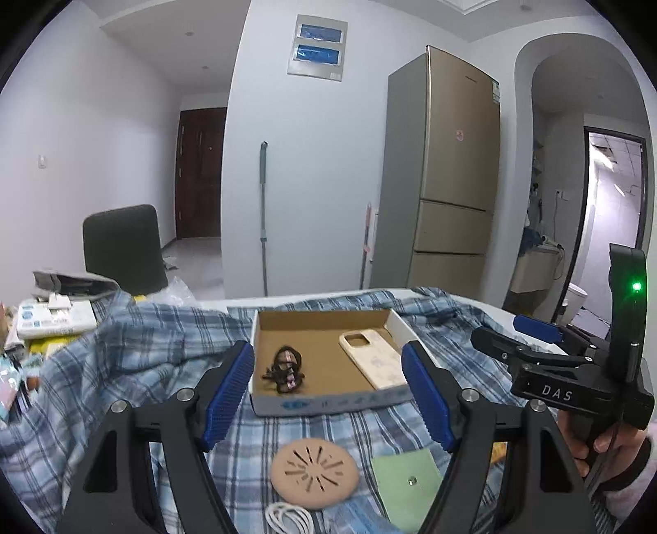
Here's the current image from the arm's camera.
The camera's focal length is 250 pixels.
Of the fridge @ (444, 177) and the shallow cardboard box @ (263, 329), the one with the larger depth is the fridge.
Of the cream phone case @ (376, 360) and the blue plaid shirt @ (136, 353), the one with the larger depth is the cream phone case.
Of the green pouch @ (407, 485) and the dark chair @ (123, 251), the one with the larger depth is the dark chair.
